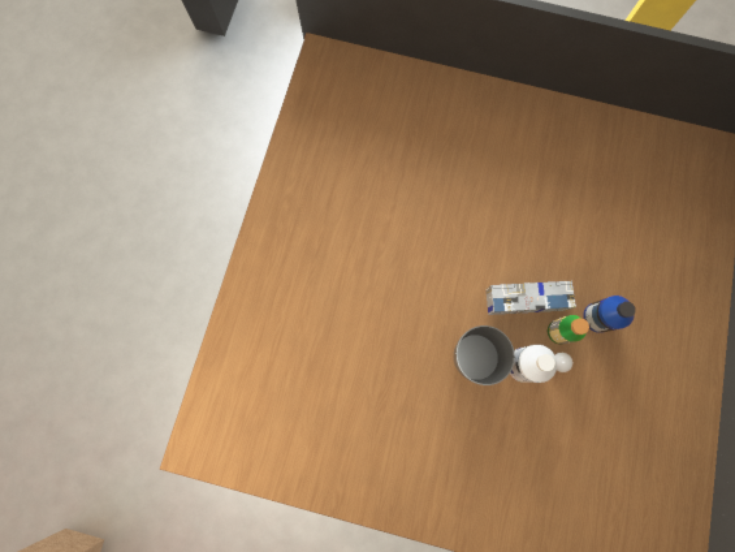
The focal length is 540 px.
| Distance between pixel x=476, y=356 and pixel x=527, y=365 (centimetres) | 13.8cm |
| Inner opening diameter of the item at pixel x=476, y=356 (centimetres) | 10.7cm |
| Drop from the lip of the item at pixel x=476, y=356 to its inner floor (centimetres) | 9.7cm |
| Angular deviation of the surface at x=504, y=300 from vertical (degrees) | 90° |
